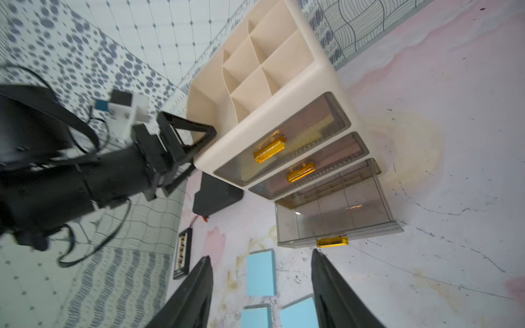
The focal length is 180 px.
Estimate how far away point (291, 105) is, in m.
0.191
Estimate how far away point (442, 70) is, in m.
0.328
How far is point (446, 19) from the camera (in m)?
0.358
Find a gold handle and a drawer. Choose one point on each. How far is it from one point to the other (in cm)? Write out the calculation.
Gold handle: at (296, 174), depth ≈ 28.6 cm
Drawer: at (320, 121), depth ≈ 21.2 cm
Difference across the image ≈ 6.4 cm
Depth difference = 28.6 − 21.2 = 7.4 cm
Straight-line distance = √(difference across the image² + depth difference²) = √(6.4² + 7.4²) = 9.8 cm
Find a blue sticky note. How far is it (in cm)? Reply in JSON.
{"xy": [261, 261], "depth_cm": 41.5}
